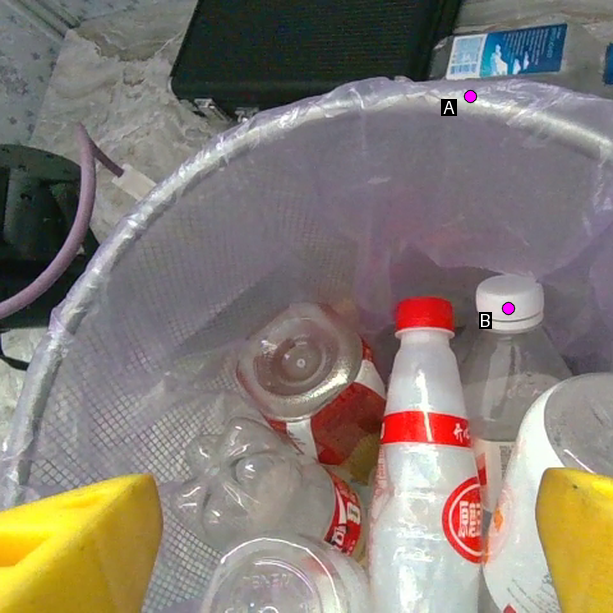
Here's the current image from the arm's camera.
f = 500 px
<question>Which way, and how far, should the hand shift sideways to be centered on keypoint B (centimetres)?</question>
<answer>Something like 7.1 centimetres right.</answer>
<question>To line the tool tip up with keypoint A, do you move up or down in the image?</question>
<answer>In the picture, up.</answer>
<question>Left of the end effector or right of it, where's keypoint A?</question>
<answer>Hmm, right.</answer>
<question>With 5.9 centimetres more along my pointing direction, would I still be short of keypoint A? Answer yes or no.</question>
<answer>Yes</answer>
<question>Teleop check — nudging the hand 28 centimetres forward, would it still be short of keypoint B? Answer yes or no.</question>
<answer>No</answer>
